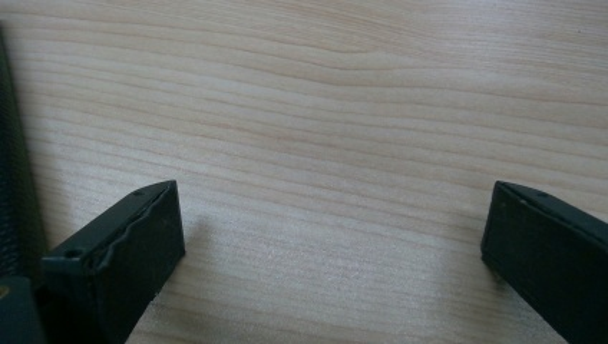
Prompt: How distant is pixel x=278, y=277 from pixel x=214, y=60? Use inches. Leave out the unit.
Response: 3.7

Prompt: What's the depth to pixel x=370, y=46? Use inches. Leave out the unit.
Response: 5.3

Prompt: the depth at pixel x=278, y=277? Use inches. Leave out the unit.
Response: 3.6

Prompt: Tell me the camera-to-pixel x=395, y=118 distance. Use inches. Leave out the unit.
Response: 4.6

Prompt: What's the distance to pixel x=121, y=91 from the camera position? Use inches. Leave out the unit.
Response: 4.9

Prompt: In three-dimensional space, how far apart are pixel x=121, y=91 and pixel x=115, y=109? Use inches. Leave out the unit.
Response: 0.4

